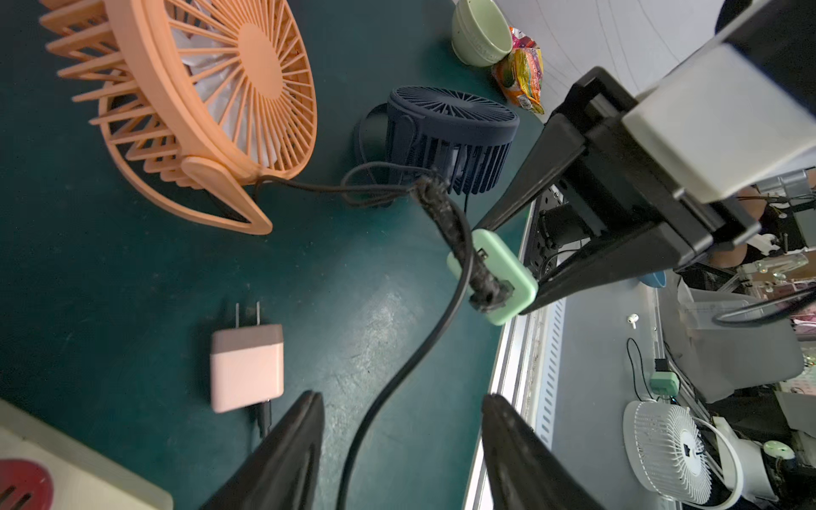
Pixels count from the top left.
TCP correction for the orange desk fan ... Left by 9.3 cm, up by 8.7 cm
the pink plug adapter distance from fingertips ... 13.1 cm
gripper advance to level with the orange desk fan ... 8.7 cm
